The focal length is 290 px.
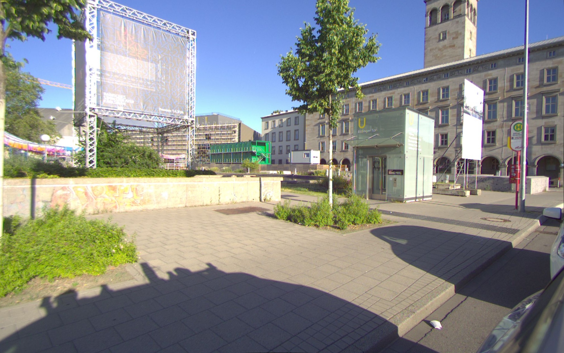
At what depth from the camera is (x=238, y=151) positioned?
78.9 metres

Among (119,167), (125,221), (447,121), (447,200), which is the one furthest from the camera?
(447,121)

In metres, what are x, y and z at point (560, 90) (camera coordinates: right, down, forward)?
(40.34, -11.37, 41.66)

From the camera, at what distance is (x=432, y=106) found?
2147 inches

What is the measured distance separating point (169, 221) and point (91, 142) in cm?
921

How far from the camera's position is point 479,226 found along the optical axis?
7.57m

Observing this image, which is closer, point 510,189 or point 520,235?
point 520,235

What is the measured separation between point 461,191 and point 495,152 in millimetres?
38203

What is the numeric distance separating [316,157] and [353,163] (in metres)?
48.7

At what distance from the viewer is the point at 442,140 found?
53515 millimetres

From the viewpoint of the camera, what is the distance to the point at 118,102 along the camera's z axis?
45.9 ft

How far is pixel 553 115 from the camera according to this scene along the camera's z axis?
4223 centimetres

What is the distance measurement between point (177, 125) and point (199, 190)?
9.80 metres

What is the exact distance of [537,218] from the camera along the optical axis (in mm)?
9121

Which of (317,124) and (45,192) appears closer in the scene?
(45,192)

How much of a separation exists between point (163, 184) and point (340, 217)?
5.42m

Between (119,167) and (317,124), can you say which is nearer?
(119,167)

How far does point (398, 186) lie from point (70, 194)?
1247 centimetres

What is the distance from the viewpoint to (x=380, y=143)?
45.9 ft

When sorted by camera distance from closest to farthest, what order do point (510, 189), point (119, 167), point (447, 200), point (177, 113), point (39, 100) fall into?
point (119, 167) < point (447, 200) < point (177, 113) < point (510, 189) < point (39, 100)

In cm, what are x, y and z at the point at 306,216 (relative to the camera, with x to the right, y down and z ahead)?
(72, 106, 732)

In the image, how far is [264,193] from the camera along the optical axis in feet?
38.2

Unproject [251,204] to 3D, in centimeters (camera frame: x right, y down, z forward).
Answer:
(-94, 104, 1022)
